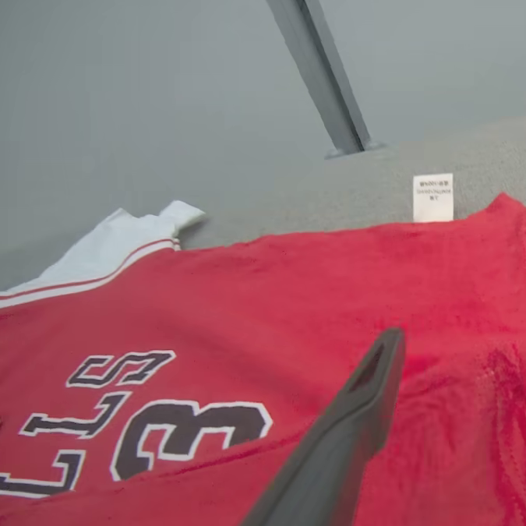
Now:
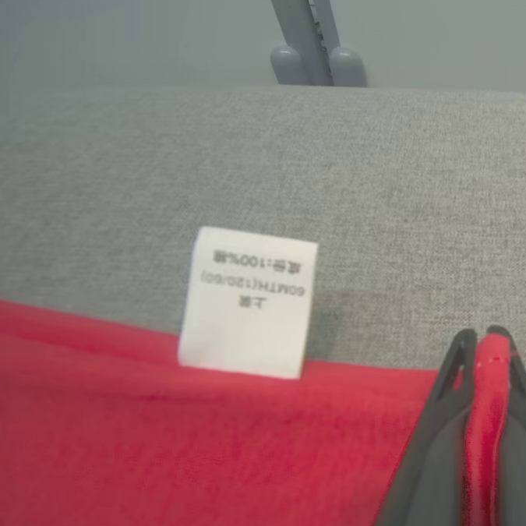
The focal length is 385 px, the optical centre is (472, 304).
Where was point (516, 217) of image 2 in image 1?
[502, 159]
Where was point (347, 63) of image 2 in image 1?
[378, 151]
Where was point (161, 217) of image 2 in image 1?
[348, 196]
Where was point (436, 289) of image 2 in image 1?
[474, 187]
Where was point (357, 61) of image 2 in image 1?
[382, 144]
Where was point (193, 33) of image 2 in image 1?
[275, 156]
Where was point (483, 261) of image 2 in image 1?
[491, 175]
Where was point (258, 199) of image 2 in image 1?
[386, 181]
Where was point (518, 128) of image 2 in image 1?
[495, 132]
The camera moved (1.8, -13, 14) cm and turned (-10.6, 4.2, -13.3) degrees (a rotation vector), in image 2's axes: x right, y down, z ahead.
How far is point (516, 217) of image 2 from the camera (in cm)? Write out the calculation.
Match in image 1: (502, 159)
Lens distortion: small
Corrected for the turn = (502, 159) rotated by (10.6, -4.2, 13.3) degrees = (519, 81)
Shift in y = 81 - 217 = -136 px
Pixels from centre = 81 - 304 = -223 px
Depth = (focal length * move down - pixels from centre * move ahead) / shift = (385 * (-13) - (-223) * 14) / (-136) = (-5005 - (-3122)) / (-136) = -1883 / (-136) = 13.8 cm
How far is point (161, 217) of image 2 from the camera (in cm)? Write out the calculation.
Match in image 1: (348, 196)
Lens distortion: small
Corrected for the turn = (348, 196) rotated by (10.6, -4.2, 13.3) degrees = (345, 78)
Shift in x = 345 - 161 = 184 px
Pixels from centre = 345 - 472 = -127 px
Depth = (focal length * move right - pixels from centre * move ahead) / shift = (385 * 1.8 - (-127) * 14) / 184 = (693 - (-1778)) / 184 = 2471 / 184 = 13.4 cm
